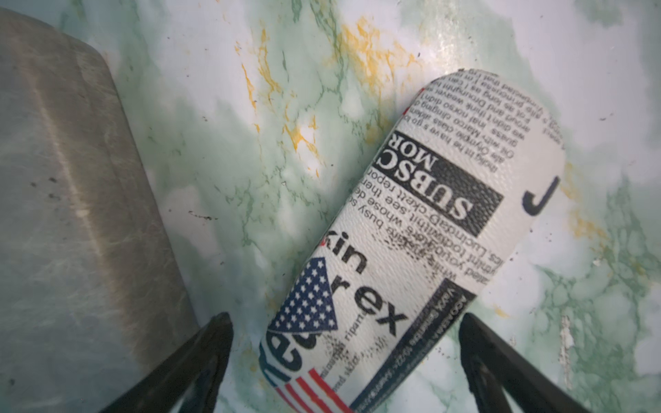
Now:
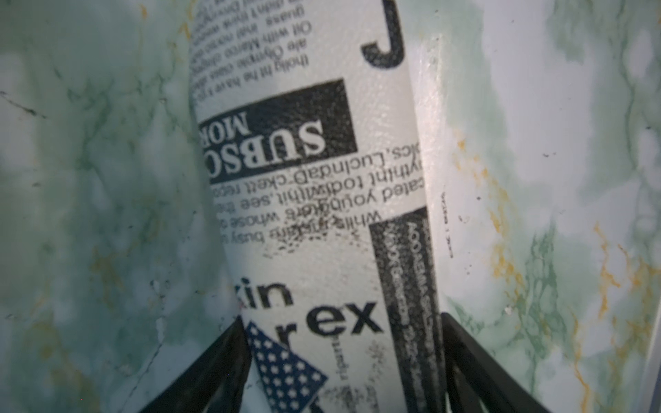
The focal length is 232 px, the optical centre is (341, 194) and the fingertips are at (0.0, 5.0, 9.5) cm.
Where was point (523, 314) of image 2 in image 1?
[613, 262]
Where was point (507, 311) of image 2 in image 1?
[596, 263]
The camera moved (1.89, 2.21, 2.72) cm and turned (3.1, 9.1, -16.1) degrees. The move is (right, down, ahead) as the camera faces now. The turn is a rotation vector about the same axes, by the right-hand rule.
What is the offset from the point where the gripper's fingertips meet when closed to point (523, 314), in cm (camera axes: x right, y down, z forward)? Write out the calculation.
In image 1: (613, 262)
Lens distortion: small, but non-square pixels can throw off triangulation
Estimated depth ≈ 11.2 cm
Right of the camera ≈ 8.8 cm
Down from the camera ≈ 5.5 cm
From the fingertips = (right, down, depth) − fingertips = (8.8, 5.5, 11.2) − (0.0, 5.0, 9.5) = (8.8, 0.5, 1.7) cm
Between the fingers? no
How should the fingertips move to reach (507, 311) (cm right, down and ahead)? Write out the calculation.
In image 1: (596, 263)
Lens distortion: small, but non-square pixels can throw off triangulation
Estimated depth ≈ 11.0 cm
Right of the camera ≈ 7.9 cm
Down from the camera ≈ 5.2 cm
From the fingertips = (right, down, depth) − fingertips = (7.9, 5.2, 11.0) − (0.0, 5.0, 9.5) = (7.9, 0.2, 1.5) cm
Between the fingers? no
